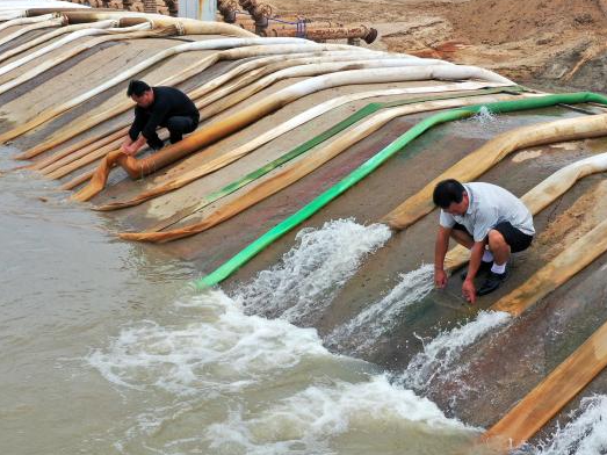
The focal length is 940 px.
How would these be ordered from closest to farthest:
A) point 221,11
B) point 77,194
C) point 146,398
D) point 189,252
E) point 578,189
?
1. point 146,398
2. point 578,189
3. point 189,252
4. point 77,194
5. point 221,11

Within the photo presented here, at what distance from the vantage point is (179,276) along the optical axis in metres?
8.24

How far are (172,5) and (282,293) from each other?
1893cm

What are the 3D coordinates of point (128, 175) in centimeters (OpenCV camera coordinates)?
(-197, -58, 1053)

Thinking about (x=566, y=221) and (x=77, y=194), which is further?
(x=77, y=194)

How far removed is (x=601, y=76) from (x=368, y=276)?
1360cm

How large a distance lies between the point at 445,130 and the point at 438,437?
3744mm

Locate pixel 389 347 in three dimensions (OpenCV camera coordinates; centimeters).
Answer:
(59, 83, 660)

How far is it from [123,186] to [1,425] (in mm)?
5068

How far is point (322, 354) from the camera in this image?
6.75 metres

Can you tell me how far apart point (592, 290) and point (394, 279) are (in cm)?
149

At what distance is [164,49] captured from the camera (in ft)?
45.2

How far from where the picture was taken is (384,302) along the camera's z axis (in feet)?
22.7

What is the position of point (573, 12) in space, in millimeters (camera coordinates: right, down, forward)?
(6111, -4885, 22269)

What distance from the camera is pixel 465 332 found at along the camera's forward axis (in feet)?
20.7

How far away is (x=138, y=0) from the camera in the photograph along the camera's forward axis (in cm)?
2572

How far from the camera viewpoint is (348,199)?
8391 mm

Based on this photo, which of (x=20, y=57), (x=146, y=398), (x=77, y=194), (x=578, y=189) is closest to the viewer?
(x=146, y=398)

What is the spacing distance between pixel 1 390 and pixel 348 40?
15.6 metres

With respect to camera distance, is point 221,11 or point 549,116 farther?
point 221,11

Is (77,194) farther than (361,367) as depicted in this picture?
Yes

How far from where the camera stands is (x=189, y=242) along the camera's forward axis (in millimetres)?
8877

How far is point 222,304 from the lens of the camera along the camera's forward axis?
7.64 meters
